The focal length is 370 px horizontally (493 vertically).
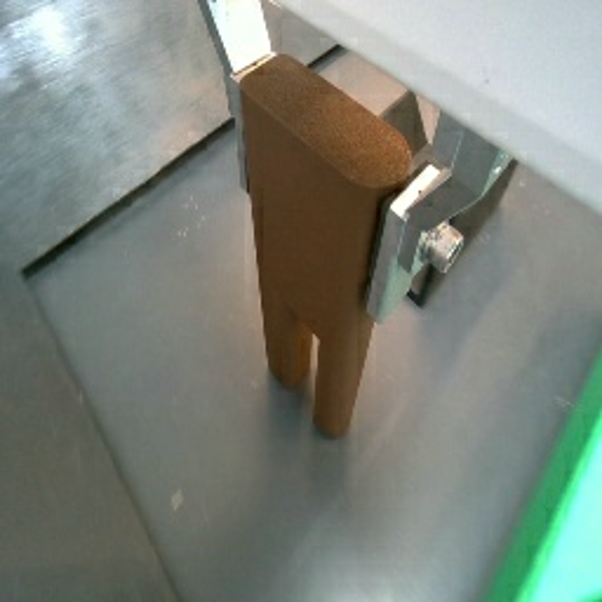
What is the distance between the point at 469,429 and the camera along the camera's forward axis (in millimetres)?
232

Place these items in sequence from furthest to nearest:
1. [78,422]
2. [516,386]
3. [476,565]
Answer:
[516,386]
[78,422]
[476,565]

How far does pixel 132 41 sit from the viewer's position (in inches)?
12.34

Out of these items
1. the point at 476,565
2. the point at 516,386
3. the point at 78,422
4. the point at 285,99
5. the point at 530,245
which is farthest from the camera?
the point at 530,245

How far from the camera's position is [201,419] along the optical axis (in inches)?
9.28

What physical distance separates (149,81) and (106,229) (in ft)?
0.34

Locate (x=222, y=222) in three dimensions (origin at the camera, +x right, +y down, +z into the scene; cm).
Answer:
(-6.1, -5.2, 31.1)

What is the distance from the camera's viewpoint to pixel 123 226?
1.014 ft

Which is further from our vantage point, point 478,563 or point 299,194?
point 478,563

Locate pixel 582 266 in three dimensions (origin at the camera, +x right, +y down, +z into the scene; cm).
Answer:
(22.9, -2.2, 29.0)

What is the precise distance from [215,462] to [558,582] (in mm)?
174

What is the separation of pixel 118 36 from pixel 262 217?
246mm

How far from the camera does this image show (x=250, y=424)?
0.769 ft

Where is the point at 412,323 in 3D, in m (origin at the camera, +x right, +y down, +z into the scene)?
(0.086, 0.011, 0.267)

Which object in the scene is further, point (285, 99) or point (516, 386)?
point (516, 386)

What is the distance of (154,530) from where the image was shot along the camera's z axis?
0.21 meters

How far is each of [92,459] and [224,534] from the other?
3.22 inches

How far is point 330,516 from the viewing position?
0.21 meters

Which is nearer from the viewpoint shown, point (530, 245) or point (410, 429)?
point (410, 429)

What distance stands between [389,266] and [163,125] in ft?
0.92

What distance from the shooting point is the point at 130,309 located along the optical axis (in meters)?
0.27

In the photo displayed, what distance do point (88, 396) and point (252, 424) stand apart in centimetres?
11.1

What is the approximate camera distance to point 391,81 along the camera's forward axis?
40.5 cm
